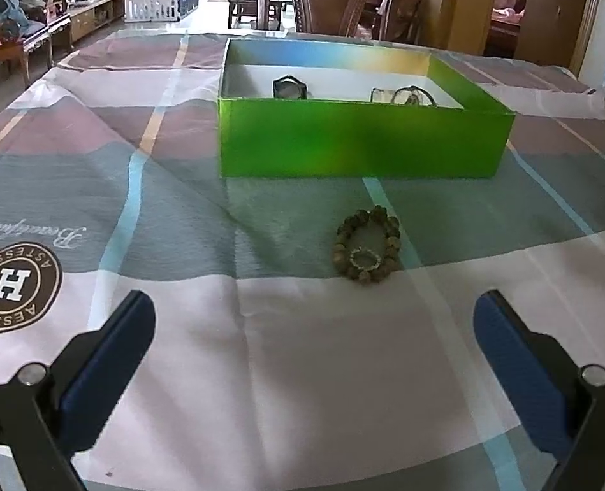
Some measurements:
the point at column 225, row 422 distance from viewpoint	18 cm
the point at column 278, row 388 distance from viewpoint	19 cm
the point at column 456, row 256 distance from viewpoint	28 cm
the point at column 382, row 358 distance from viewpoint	21 cm
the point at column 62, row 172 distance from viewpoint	31 cm
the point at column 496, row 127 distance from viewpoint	32 cm
